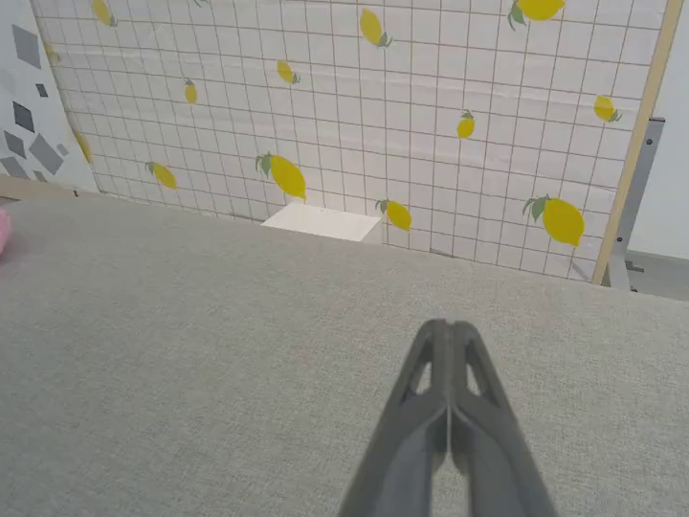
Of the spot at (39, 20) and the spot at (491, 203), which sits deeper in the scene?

the spot at (39, 20)

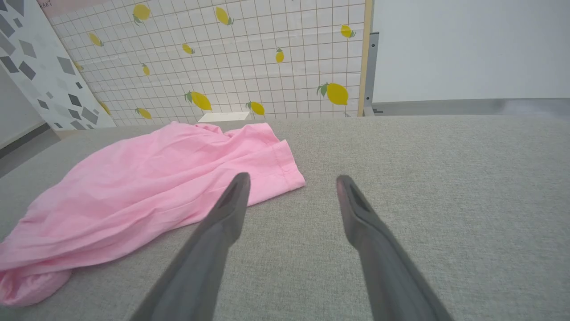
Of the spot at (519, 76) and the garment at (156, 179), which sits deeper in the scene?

the spot at (519, 76)

